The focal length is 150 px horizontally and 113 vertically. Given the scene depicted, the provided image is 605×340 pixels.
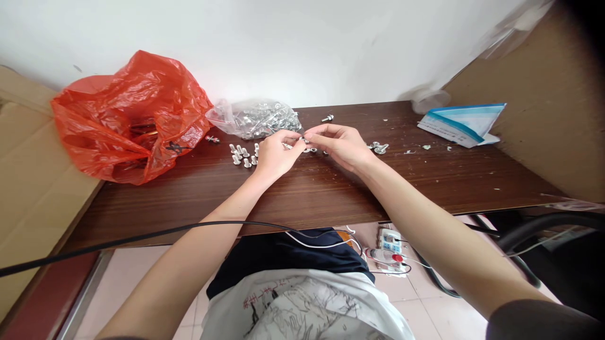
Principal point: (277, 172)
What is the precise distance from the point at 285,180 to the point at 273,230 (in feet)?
0.360

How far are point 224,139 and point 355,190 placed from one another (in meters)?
0.306

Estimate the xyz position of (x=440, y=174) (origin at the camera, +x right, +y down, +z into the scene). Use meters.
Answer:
(0.306, 0.006, 0.285)

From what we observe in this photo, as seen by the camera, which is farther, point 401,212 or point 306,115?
point 306,115

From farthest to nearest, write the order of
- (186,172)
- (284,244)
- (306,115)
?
(306,115), (284,244), (186,172)

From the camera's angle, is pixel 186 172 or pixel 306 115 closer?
pixel 186 172

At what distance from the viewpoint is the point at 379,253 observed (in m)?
0.699

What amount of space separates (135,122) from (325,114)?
19.30 inches

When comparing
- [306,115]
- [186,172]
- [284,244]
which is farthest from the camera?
[306,115]

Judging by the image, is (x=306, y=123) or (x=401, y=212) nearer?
(x=401, y=212)

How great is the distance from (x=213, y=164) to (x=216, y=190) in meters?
0.076

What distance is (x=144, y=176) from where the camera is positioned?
26.2 centimetres

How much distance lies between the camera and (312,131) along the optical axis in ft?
0.847

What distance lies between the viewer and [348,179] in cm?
27.5

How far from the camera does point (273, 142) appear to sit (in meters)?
0.225

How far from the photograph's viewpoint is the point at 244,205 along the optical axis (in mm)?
196

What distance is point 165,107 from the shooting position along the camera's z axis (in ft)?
1.259

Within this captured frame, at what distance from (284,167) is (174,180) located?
0.207 m

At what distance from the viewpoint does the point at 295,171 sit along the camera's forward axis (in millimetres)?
287

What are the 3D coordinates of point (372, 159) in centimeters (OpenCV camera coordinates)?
(13.2, -2.3, 21.0)

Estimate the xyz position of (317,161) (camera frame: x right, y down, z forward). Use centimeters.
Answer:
(8.3, -3.0, 30.4)

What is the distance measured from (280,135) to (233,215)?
166 millimetres

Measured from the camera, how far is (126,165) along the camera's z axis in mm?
300
